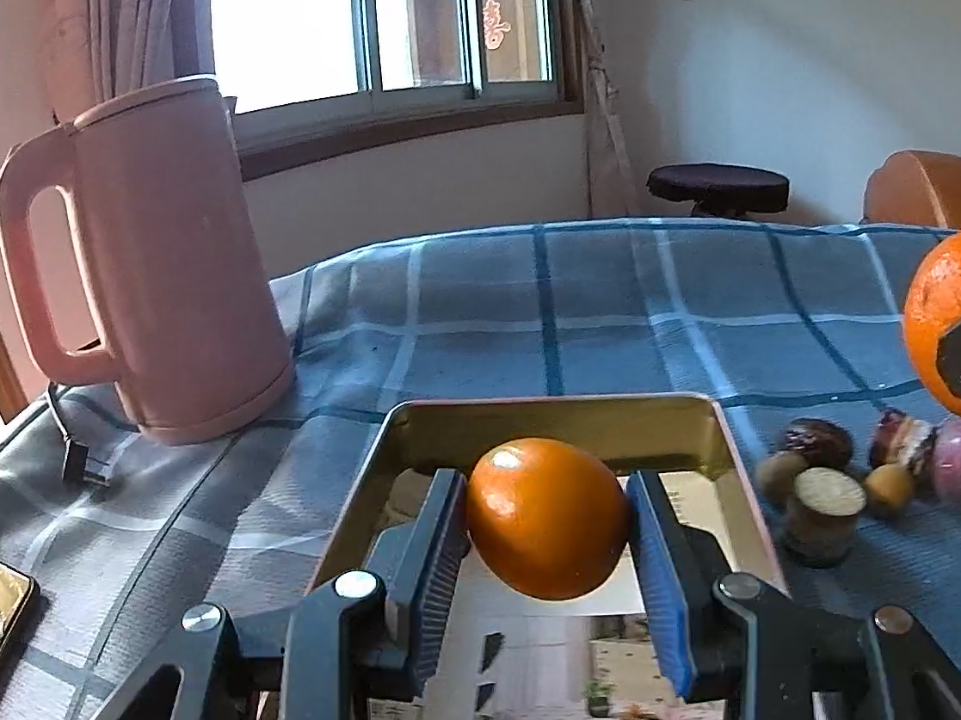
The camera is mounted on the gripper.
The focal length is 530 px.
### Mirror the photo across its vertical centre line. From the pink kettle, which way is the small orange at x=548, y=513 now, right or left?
left

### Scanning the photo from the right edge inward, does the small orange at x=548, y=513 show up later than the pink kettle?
no

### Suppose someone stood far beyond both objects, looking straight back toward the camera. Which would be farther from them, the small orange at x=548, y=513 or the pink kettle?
the small orange

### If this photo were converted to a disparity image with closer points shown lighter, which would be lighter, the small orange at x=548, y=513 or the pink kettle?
the small orange

